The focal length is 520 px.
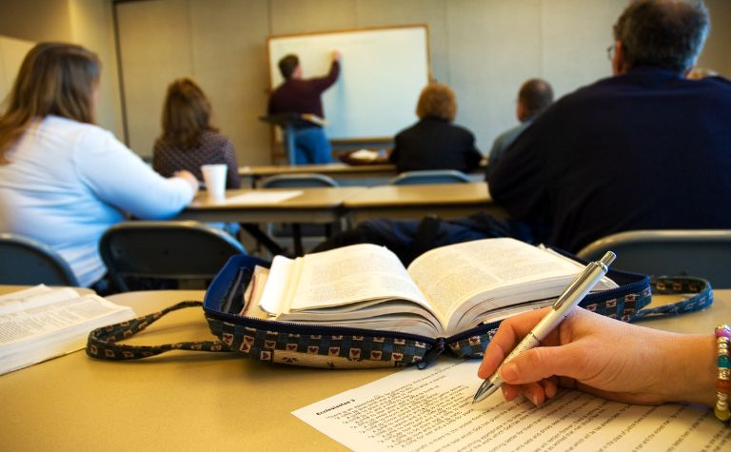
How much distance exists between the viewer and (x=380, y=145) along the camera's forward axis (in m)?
6.73

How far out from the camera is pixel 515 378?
18.3 inches

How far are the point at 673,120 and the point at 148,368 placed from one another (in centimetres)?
129

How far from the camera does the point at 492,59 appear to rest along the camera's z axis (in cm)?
651

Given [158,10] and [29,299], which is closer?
[29,299]

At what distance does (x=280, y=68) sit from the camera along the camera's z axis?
6.58 metres

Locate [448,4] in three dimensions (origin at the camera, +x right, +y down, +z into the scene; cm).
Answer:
(105, -279, 650)

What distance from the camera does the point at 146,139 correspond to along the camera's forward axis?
24.8 feet

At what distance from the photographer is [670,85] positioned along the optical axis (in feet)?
4.50

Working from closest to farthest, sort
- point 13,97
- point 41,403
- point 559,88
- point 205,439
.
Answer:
point 205,439 < point 41,403 < point 13,97 < point 559,88

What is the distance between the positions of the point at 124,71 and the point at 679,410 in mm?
8289

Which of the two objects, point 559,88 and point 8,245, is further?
point 559,88

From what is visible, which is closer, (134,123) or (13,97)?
(13,97)

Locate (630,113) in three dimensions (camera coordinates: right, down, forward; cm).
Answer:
(68, -29, 133)

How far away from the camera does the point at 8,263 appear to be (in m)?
1.49

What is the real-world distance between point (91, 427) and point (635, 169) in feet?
4.14

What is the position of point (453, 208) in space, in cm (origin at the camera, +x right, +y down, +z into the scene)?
(35, -7, 205)

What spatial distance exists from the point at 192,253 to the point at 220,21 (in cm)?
630

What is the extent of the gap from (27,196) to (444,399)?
5.53 ft

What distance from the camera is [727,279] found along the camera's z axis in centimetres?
111

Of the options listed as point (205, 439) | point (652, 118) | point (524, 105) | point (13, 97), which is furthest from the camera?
point (524, 105)

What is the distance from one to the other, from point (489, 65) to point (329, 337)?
21.5ft

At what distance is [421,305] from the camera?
59 cm
